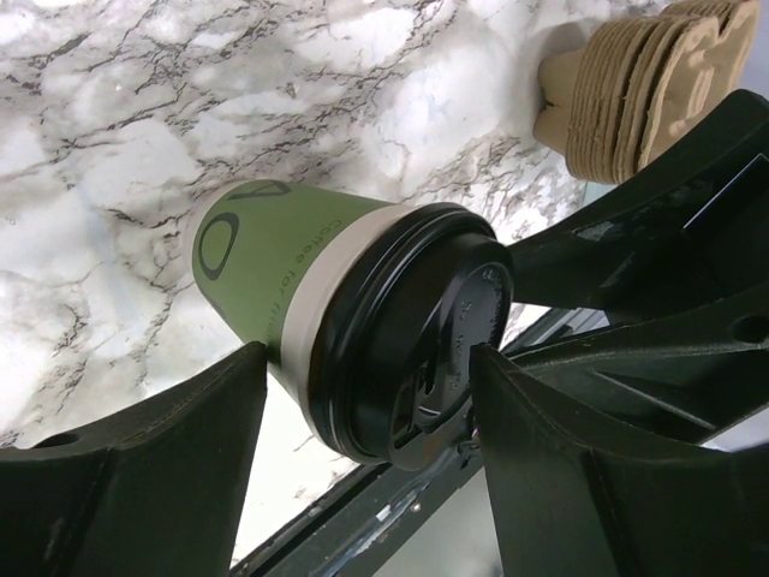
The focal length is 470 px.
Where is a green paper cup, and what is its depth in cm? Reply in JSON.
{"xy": [367, 295], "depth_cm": 12.6}
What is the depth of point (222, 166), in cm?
20.5
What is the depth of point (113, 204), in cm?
18.0
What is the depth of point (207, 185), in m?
0.203
